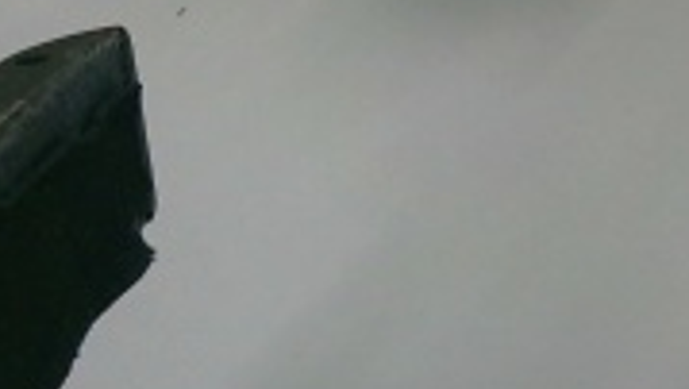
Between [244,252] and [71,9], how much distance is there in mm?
166

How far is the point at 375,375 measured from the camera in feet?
0.595

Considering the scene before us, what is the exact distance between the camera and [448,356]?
0.179 metres

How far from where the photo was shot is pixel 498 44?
0.250 meters

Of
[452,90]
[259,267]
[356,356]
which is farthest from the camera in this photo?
[452,90]

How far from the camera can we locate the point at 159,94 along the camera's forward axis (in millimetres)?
278

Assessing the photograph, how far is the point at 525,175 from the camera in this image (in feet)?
0.686

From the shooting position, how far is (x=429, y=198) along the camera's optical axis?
21.2 centimetres

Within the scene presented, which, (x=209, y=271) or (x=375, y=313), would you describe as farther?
(x=209, y=271)

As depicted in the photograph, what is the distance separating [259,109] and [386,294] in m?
0.086

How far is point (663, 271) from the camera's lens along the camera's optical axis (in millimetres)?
178

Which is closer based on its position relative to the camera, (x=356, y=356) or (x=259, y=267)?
(x=356, y=356)

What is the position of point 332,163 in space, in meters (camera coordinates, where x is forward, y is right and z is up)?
(0.232, -0.002, 0.009)

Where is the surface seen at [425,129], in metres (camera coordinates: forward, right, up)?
(0.232, 0.023, 0.018)

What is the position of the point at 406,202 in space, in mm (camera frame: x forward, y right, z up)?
(214, 16, -2)

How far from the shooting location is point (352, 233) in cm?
21.1

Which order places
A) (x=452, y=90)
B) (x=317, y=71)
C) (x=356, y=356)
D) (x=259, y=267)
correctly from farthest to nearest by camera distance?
(x=317, y=71) > (x=452, y=90) > (x=259, y=267) > (x=356, y=356)

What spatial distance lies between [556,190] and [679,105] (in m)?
0.044

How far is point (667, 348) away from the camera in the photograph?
16.5 cm

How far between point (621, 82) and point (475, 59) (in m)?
0.045

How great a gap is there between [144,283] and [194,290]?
0.049 feet

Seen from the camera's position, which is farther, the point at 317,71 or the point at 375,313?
the point at 317,71

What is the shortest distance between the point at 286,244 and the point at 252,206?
2.0 cm
